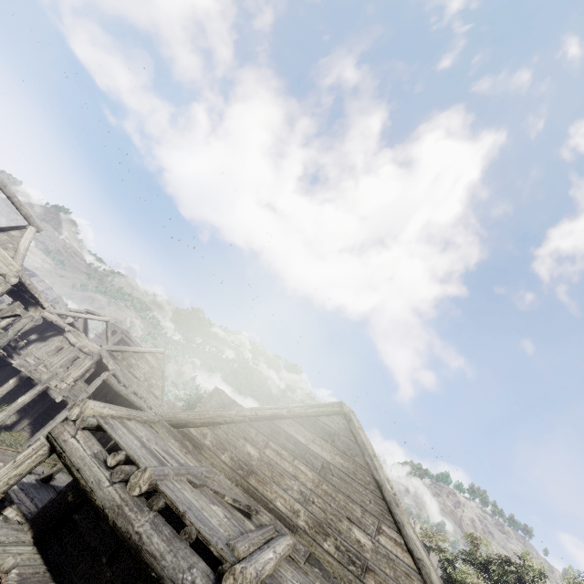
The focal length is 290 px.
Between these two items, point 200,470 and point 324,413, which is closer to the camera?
point 200,470

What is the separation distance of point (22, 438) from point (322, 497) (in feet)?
61.5

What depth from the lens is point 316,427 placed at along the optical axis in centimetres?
753

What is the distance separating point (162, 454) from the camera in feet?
20.5

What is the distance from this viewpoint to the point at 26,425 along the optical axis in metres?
17.0

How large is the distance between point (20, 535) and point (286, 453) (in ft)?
18.6

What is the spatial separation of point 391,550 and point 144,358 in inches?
875

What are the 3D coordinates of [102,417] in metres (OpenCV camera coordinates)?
(-4.05, 2.68, 6.24)

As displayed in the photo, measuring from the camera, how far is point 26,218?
18078 millimetres

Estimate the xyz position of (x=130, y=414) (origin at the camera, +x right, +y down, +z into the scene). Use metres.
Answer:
(-3.88, 2.94, 7.00)

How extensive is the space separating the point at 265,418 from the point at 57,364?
62.4 feet

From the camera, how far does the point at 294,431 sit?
24.8 ft

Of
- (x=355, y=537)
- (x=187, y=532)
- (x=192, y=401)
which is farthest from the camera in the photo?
(x=192, y=401)

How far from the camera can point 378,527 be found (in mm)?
6039

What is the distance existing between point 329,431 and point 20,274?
17208 mm

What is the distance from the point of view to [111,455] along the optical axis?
214 inches

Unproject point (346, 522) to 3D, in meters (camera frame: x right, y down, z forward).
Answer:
(1.15, 4.88, 6.18)

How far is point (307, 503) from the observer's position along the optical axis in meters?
6.51

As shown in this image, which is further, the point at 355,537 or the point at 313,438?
the point at 313,438

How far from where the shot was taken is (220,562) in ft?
14.4

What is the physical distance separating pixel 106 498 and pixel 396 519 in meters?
5.53

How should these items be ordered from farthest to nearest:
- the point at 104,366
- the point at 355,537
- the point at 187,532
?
the point at 104,366 > the point at 355,537 > the point at 187,532

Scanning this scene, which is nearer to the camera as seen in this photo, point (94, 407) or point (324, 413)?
point (94, 407)
